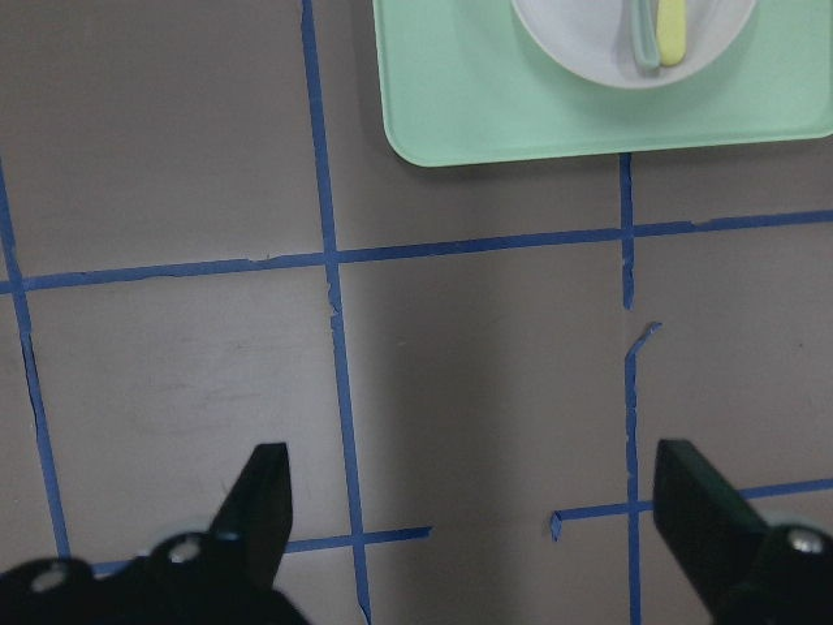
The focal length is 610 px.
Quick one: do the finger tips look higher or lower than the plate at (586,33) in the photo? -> lower
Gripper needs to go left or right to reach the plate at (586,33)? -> right
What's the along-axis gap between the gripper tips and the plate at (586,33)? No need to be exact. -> 35 centimetres
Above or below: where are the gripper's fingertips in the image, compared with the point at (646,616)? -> above
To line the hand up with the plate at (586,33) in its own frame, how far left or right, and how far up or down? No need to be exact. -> 10 centimetres to the right, then 18 centimetres up
